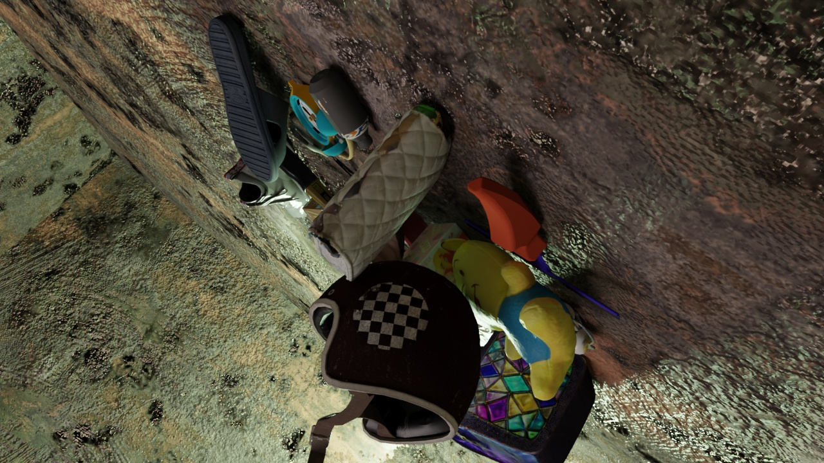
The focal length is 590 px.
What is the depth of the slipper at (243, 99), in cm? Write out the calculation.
Edges: (230, 15), (269, 182)
Physical size across the line of sight ≈ 26.1 cm
Size in pixels = √((269 − 230)² + (182 − 15)²) = 171 px
Depth = focal length × physical size / size in pixels = 590 × 26.1 / 171 = 90.1 cm
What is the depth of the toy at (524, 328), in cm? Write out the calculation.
Edges: (444, 240), (554, 396)
Physical size across the line of sight ≈ 24.3 cm
Size in pixels = √((554 − 444)² + (396 − 240)²) = 191 px
Depth = focal length × physical size / size in pixels = 590 × 24.3 / 191 = 75.1 cm
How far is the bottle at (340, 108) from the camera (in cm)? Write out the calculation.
Edges: (318, 72), (370, 145)
Physical size across the line of sight ≈ 11.5 cm
Size in pixels = √((370 − 318)² + (145 − 72)²) = 90 px
Depth = focal length × physical size / size in pixels = 590 × 11.5 / 90 = 75.4 cm
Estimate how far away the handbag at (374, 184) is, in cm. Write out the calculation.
Edges: (441, 114), (321, 254)
Physical size across the line of sight ≈ 21.0 cm
Size in pixels = √((441 − 321)² + (254 − 114)²) = 184 px
Depth = focal length × physical size / size in pixels = 590 × 21.0 / 184 = 67.3 cm
